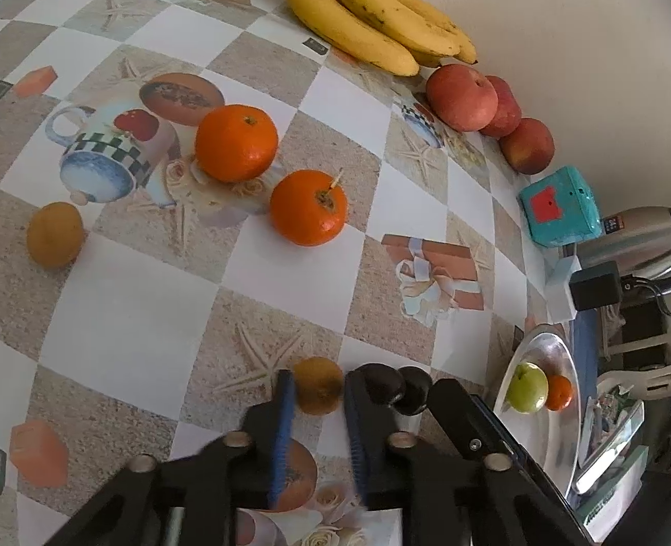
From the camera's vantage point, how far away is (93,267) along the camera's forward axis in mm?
105

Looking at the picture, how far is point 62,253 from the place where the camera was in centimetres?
8.7

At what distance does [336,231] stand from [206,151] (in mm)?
71

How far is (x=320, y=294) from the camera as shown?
0.159m

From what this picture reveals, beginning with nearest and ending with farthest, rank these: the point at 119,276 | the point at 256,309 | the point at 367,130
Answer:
the point at 119,276
the point at 256,309
the point at 367,130

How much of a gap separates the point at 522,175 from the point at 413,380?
1.229 feet

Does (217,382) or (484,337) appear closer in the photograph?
(217,382)

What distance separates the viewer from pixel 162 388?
4.27 inches

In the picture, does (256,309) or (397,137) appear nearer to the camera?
(256,309)

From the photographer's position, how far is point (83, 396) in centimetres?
8.9

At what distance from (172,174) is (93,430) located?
0.399 ft

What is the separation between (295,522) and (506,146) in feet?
1.444

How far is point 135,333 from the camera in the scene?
0.109 metres

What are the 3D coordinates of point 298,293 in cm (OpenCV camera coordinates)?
(-1.8, 1.0, 15.3)

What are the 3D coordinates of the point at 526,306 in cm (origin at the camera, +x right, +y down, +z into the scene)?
(19.3, 3.0, 27.6)

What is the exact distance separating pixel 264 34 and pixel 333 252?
0.600 ft

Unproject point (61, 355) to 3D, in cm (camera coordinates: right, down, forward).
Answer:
(-11.0, 3.1, 8.8)

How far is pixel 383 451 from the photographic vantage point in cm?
7.7

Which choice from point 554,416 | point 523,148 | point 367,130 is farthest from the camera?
point 523,148

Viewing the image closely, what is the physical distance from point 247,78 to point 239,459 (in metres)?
0.203

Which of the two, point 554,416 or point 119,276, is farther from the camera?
point 554,416

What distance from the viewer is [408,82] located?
0.275m

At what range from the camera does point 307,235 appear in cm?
14.1
